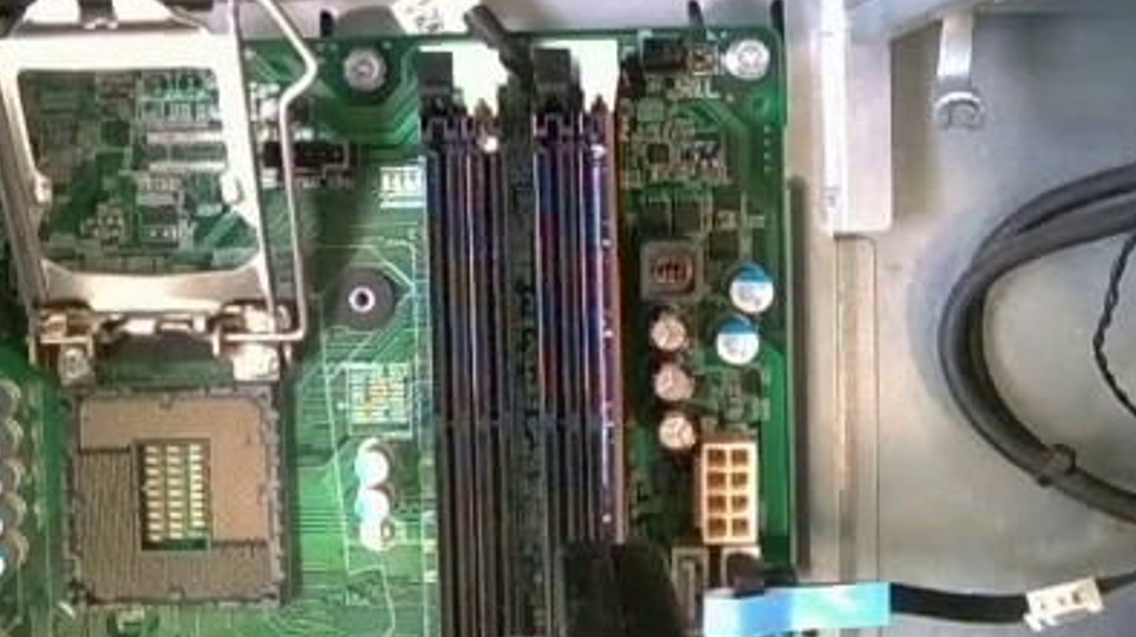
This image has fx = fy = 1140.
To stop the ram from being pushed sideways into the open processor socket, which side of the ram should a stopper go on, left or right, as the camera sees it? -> left
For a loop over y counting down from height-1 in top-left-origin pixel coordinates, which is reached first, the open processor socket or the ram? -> the open processor socket
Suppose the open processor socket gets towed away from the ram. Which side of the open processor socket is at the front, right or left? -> left
